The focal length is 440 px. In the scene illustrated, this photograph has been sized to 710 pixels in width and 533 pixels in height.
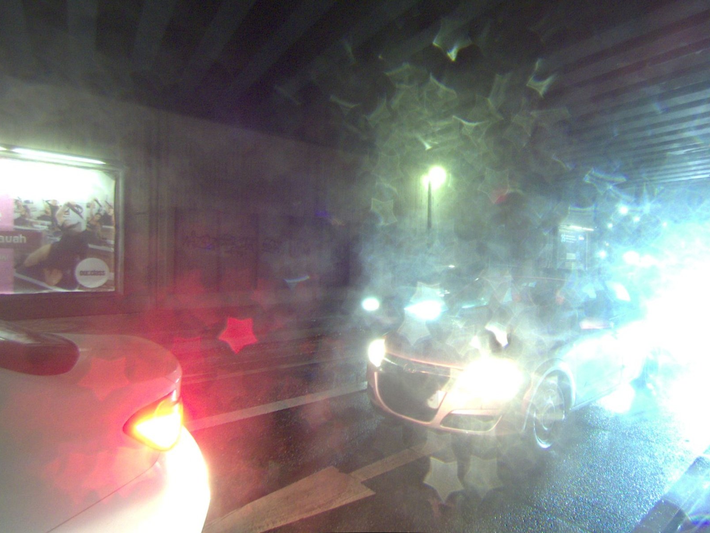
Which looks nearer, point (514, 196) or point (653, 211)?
point (514, 196)

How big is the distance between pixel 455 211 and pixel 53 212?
13160 mm

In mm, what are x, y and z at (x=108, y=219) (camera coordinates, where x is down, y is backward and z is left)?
(-970, -9776, 5302)

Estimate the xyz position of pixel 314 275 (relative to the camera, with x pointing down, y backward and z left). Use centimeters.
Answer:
(27, -1337, 121)

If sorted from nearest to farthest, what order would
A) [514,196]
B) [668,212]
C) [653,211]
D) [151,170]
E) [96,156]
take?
[96,156]
[151,170]
[514,196]
[668,212]
[653,211]

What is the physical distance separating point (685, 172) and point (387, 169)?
43.8ft

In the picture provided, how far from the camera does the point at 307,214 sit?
13097 mm

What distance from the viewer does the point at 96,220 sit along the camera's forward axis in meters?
9.64

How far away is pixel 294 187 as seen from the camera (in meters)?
12.8

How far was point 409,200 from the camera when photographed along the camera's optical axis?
51.9ft

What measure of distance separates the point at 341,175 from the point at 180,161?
486cm

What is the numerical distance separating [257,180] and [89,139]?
3852 millimetres

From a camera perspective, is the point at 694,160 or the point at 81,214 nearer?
the point at 81,214

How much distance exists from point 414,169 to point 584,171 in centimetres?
823

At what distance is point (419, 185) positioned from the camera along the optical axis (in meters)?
16.1

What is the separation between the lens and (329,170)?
1351 cm

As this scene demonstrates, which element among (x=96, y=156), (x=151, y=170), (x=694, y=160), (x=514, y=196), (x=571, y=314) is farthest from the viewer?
(x=514, y=196)

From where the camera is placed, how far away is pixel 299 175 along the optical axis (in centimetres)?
1290

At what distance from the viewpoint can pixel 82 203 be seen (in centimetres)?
945

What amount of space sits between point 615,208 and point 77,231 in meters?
68.7

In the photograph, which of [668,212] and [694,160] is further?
[668,212]

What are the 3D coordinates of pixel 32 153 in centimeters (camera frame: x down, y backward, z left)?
(-212, -890, 628)

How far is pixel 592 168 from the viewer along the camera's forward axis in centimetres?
1782
